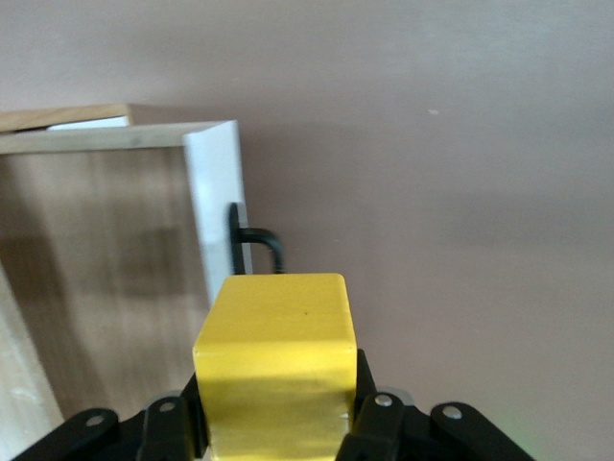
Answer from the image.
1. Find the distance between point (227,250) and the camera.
Maybe 236 millimetres.
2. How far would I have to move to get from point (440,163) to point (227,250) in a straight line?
My estimate is 249 millimetres.
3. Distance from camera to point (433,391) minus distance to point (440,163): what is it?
Close to 106 millimetres.
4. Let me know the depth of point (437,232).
I'd estimate 407 millimetres.
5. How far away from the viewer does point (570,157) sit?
I'd estimate 366 millimetres.
